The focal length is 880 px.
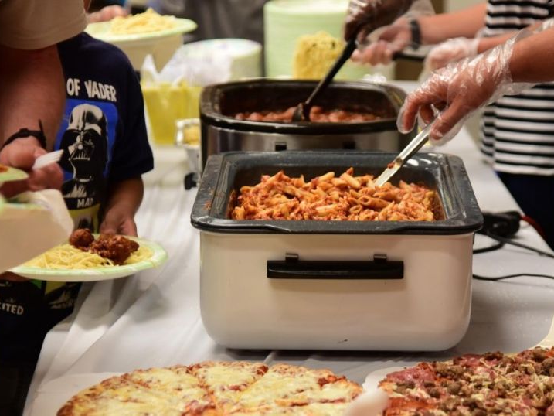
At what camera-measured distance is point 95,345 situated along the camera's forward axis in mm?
1507

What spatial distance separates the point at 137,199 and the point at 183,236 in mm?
139

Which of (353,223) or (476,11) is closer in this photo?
(353,223)

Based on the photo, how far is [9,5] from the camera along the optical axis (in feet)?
4.72

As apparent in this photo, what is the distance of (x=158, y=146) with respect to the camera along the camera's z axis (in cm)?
288

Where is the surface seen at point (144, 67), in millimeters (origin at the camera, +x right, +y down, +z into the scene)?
(-457, -483, 3033)

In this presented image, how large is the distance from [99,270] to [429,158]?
2.26ft

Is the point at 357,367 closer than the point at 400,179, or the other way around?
the point at 357,367

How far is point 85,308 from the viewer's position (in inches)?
66.8

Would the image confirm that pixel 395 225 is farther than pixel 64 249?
No

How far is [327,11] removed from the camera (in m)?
3.48

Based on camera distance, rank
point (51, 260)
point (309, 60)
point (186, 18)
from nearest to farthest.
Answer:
point (51, 260) < point (309, 60) < point (186, 18)

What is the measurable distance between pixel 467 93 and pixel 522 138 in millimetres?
1244

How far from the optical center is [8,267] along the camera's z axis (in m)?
1.01

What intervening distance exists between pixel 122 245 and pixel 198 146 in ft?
2.83

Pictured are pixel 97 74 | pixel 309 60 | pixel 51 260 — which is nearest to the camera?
pixel 51 260

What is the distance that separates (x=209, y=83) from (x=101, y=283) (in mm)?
1335

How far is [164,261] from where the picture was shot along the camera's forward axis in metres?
1.69

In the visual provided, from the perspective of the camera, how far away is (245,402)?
1282 mm

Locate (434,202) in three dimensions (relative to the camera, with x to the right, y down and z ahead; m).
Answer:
(0.30, -0.01, 1.66)

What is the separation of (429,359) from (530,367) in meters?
0.18

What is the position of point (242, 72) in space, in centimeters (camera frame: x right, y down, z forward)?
(-13, -49, 321)

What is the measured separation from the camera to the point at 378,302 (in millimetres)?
1415
